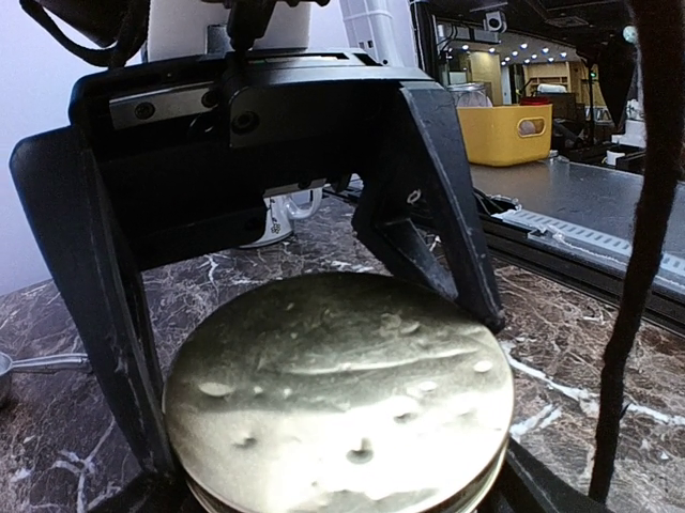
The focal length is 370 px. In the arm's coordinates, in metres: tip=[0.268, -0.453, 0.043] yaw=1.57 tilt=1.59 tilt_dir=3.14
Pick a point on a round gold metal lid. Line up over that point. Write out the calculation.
Round gold metal lid: pixel (340, 392)
Going straight down, the gripper lands at: (343, 452)
Offset right in the image ≈ 0.002 m
Offset up in the image ≈ -0.009 m (measured in the arm's xy plane; from this camera angle, the point appears above the landing spot)
Image right, in the arm's axes = (cos(yaw), sin(yaw)) = (cos(1.57), sin(1.57)) = (0.001, 1.000)
Image up, in the arm's axes = (-sin(yaw), cos(yaw)) = (-1.000, 0.001)
Move = offset right × image right + offset up × image up = 0.002 × (0.001, 1.000) + (-0.009) × (-1.000, 0.001) = (0.009, 0.002) m
Goal = tip + move = (0.268, -0.453) + (0.009, 0.002) = (0.277, -0.451) m
Distance to move = √(0.009² + 0.002²) = 0.009 m
Already lined up (within 0.02 m)? 0.009 < 0.02, so yes
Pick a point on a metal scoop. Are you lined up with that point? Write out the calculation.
Metal scoop: pixel (60, 362)
Going straight down, the gripper lands at: (343, 452)
Offset right in the image ≈ -0.226 m
Offset up in the image ≈ 0.111 m
Image right, in the arm's axes = (cos(yaw), sin(yaw)) = (cos(1.57), sin(1.57)) = (0.001, 1.000)
Image up, in the arm's axes = (-sin(yaw), cos(yaw)) = (-1.000, 0.001)
Move = offset right × image right + offset up × image up = -0.226 × (0.001, 1.000) + 0.111 × (-1.000, 0.001) = (-0.111, -0.226) m
Goal = tip + move = (0.268, -0.453) + (-0.111, -0.226) = (0.157, -0.679) m
Distance to move = √((-0.111)² + (-0.226)²) = 0.252 m
Lined up (within 0.02 m)? 0.252 ≥ 0.02, so no
